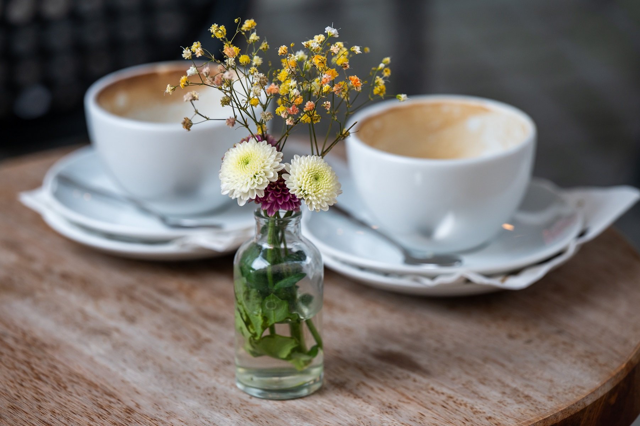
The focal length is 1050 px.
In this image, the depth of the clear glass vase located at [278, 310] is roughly 521 mm.
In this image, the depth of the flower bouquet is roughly 502 mm.
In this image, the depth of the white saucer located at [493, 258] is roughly 630 mm.
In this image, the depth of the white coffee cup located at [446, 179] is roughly 591 mm.
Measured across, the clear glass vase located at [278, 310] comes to 42 mm.
